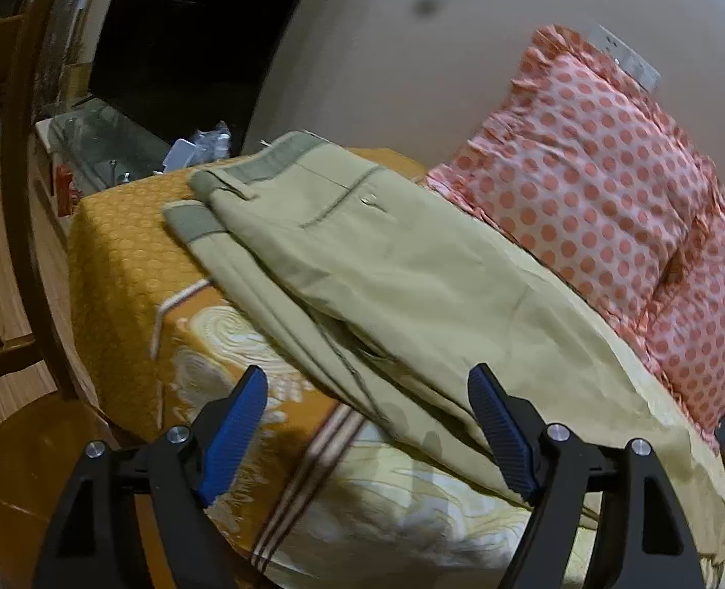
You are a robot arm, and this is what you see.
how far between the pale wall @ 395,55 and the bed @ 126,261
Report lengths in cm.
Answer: 68.3 centimetres.
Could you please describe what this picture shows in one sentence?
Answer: A pair of khaki pants lies folded lengthwise on a bed with a yellow patterned cover and frilly dotted pillows, with a brown wooden chair to the left and black and blue gripper fingers in the foreground.
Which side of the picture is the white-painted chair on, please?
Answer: The left, but it's brown.
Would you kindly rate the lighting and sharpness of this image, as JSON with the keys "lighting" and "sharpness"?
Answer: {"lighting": "somewhat dim indoor light", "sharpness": "fairly clear, slightly soft"}
